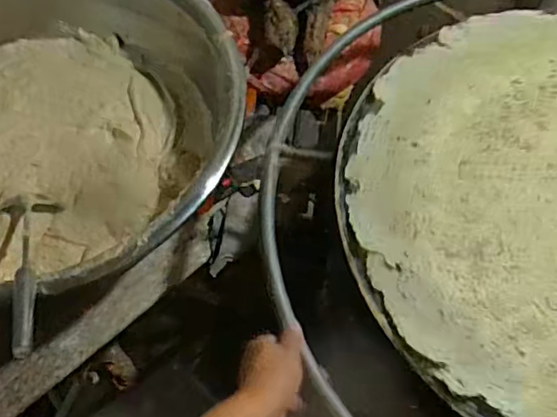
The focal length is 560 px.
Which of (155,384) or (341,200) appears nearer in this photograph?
(341,200)

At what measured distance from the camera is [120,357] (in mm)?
984

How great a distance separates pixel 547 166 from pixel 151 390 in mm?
1061

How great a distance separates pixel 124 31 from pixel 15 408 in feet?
2.04

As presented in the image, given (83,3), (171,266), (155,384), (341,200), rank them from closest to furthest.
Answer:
(341,200) < (171,266) < (83,3) < (155,384)

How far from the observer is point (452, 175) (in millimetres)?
669

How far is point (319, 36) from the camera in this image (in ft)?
3.04

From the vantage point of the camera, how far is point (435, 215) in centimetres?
63.6

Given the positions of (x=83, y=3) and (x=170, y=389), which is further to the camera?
(x=170, y=389)

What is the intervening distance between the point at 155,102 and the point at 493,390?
2.182ft

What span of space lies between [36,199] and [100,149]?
139mm

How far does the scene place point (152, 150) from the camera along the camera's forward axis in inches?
33.92

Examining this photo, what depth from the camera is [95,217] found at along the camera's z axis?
2.608 feet

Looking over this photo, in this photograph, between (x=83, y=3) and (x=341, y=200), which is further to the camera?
(x=83, y=3)

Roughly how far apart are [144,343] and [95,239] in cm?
66.4

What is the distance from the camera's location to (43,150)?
84.8 centimetres

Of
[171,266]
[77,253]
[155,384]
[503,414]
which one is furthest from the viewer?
[155,384]

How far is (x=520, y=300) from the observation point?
0.59 meters

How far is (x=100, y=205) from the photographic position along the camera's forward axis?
0.81 meters

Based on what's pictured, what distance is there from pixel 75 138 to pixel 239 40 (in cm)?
31.7

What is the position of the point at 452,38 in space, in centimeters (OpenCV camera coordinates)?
(24.1, -23.6, 78.1)

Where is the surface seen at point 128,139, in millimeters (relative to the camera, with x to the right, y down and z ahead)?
(-235, -108, 872)

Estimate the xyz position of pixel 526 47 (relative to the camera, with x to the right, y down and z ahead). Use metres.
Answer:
(0.340, -0.222, 0.774)
